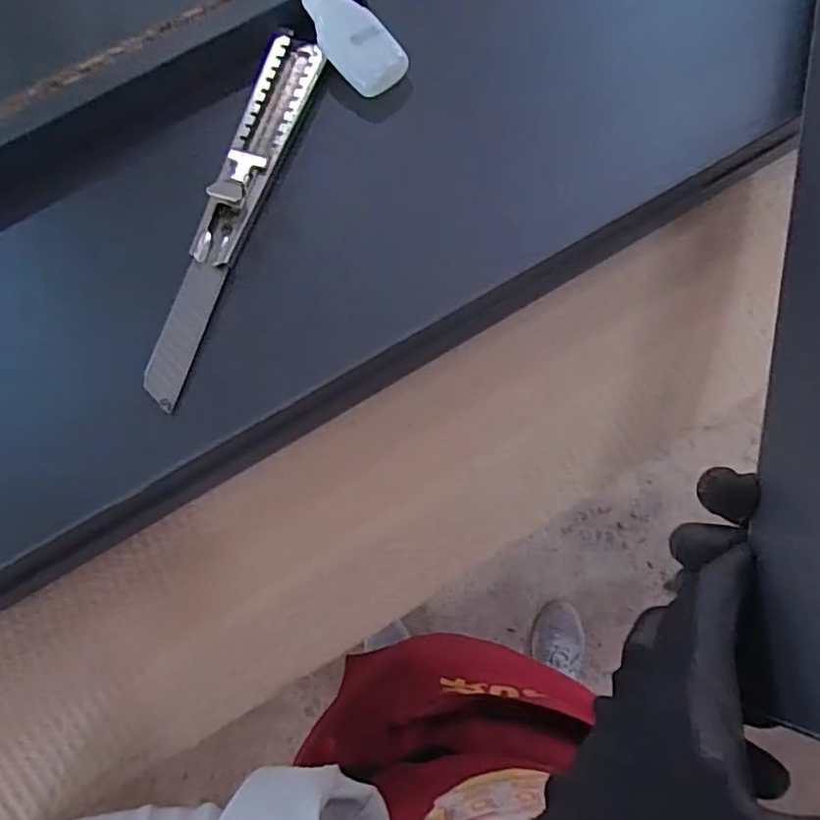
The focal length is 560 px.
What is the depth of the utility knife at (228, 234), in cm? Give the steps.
Edges: (303, 41), (148, 394)
Actual size across the view ~ 18.8 cm
Apparent size = sqrt((303 - 148)**2 + (394 - 41)**2) = 386 px
Depth = focal length * actual size / apparent size = 560 * 18.8 / 386 = 27.3 cm
